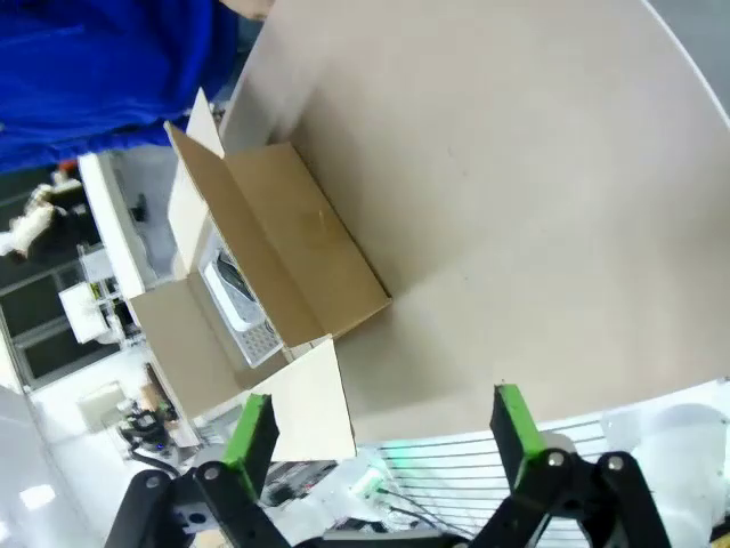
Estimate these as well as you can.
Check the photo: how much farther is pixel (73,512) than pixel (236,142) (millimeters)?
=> About 2914mm
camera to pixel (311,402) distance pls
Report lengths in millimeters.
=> About 493mm
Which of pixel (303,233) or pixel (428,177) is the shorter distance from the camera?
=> Pixel (428,177)
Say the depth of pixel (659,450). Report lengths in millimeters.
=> About 380mm
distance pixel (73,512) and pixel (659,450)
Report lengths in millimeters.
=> About 5620mm
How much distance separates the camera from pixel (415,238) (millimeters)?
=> About 432mm
